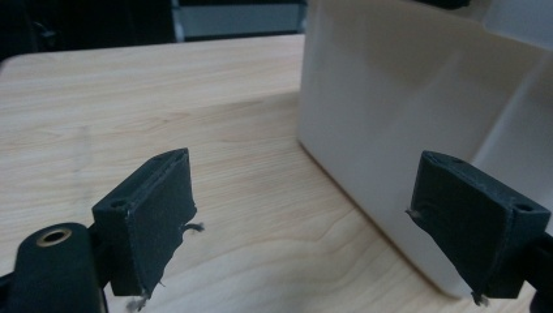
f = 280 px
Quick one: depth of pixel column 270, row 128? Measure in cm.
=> 24.9 cm.
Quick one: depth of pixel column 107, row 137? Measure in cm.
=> 22.3 cm.
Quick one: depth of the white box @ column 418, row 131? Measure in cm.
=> 12.2 cm.
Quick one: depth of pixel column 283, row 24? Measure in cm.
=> 191.7 cm.
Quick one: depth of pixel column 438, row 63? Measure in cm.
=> 11.4 cm.
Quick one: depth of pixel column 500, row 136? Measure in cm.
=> 10.2 cm.
